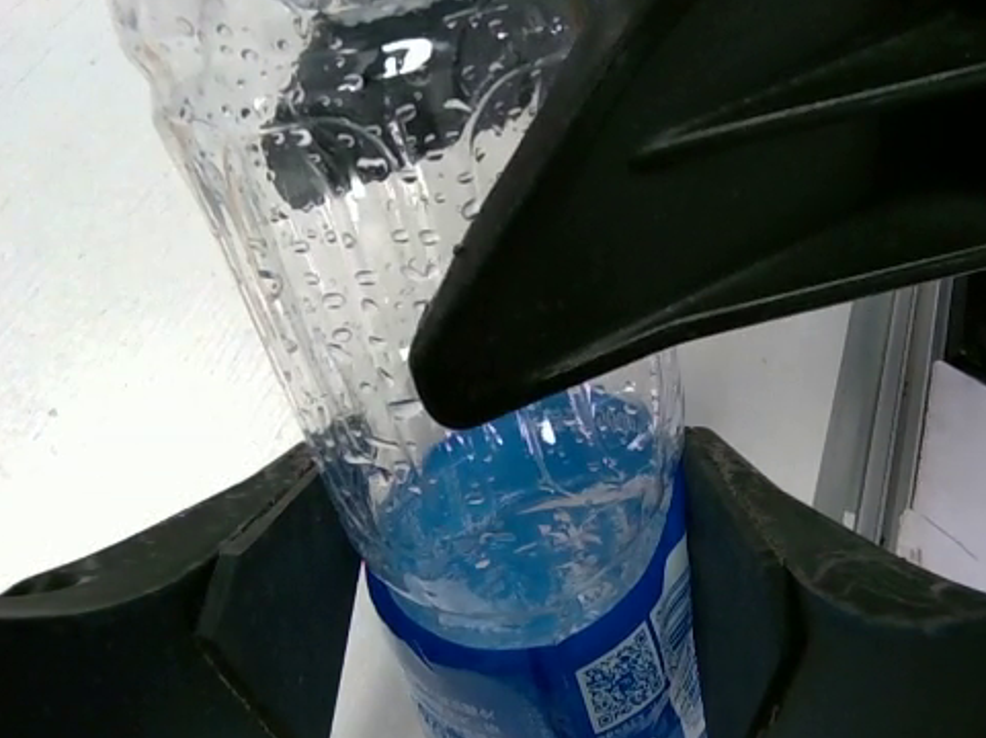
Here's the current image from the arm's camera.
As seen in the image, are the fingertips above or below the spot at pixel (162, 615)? above
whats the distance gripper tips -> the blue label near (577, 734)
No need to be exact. 2 inches
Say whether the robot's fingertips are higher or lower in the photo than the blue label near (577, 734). higher
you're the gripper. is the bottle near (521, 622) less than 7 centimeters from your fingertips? yes
